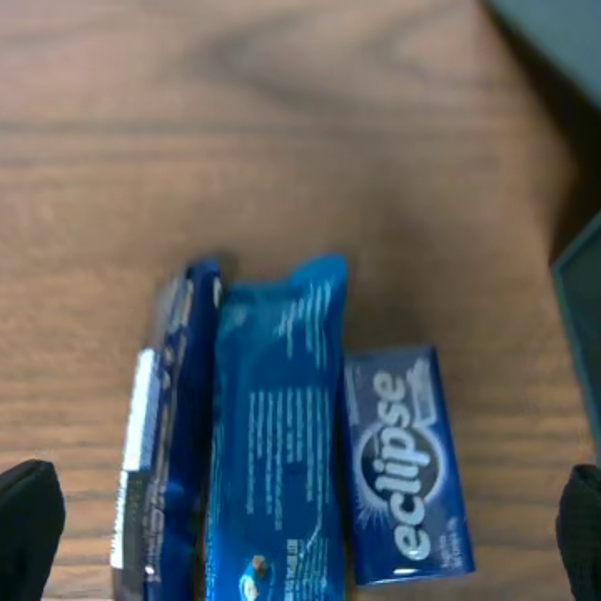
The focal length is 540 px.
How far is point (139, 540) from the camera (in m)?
0.173
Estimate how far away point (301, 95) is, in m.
0.267
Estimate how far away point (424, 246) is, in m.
0.237
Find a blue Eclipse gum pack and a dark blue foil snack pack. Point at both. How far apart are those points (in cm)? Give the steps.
Blue Eclipse gum pack: pixel (408, 525), depth ≈ 17.6 cm
Dark blue foil snack pack: pixel (166, 439), depth ≈ 19.0 cm
Gap across the image ≈ 8.6 cm
Depth gap = 19.0 - 17.6 = 1.4 cm
Distance = √(gap across the image² + depth gap²) = √(8.6² + 1.4²) = 8.7 cm
